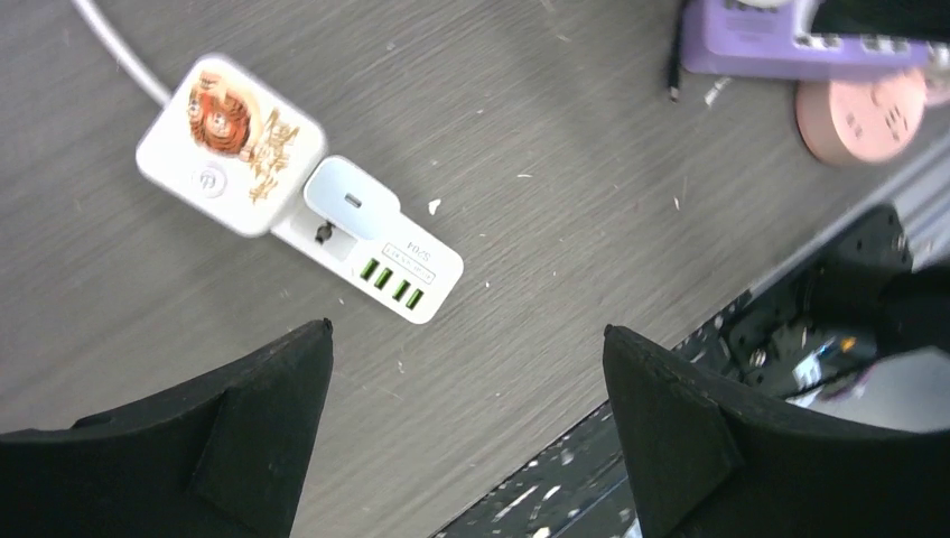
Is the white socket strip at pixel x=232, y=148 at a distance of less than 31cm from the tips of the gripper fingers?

Yep

